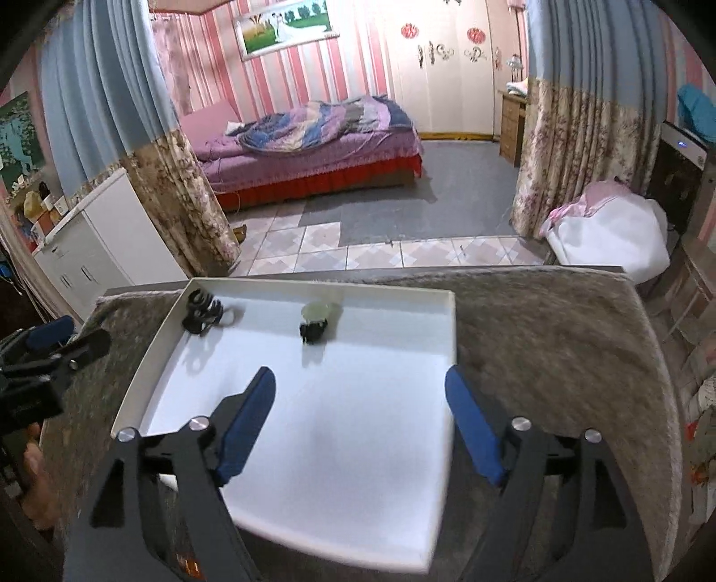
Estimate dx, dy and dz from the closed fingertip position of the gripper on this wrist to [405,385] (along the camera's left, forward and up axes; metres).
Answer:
(-0.043, 0.122, -0.050)

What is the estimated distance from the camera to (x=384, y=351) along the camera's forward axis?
0.916 ft

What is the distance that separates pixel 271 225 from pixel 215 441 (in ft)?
6.803

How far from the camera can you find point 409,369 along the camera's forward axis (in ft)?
0.858

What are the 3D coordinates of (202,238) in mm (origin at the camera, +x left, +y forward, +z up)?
(1027, 1579, 362)

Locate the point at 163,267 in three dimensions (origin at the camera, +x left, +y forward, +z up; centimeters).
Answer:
(107.6, 123.8, 14.9)

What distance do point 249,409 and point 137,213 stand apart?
150.2cm

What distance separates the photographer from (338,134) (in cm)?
186.9

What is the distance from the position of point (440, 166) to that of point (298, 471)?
2.619 m

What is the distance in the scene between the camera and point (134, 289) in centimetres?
43.8

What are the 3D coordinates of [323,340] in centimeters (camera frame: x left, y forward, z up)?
(3.9, 29.8, -5.1)

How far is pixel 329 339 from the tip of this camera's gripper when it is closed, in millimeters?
172

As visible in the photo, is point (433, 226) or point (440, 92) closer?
point (433, 226)

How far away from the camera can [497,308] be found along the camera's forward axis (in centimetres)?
29.2

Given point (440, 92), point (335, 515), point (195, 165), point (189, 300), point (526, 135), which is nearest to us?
point (335, 515)

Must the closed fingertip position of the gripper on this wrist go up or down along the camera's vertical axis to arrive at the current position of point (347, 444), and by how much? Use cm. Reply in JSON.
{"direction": "down", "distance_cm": 9.7}

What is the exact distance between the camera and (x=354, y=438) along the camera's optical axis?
22.2cm

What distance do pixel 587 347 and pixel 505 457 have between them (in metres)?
0.280

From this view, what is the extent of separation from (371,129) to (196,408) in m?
2.135

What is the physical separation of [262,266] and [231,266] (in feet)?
0.852

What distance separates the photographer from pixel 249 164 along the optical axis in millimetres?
1883

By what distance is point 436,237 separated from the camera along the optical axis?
1.624 meters

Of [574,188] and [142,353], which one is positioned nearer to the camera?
[142,353]

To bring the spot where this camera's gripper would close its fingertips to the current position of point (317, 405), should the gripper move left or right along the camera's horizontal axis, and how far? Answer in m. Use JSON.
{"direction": "left", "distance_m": 0.041}

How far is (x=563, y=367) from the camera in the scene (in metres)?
0.227

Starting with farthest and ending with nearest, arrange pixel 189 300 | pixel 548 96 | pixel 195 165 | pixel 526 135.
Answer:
1. pixel 195 165
2. pixel 526 135
3. pixel 548 96
4. pixel 189 300
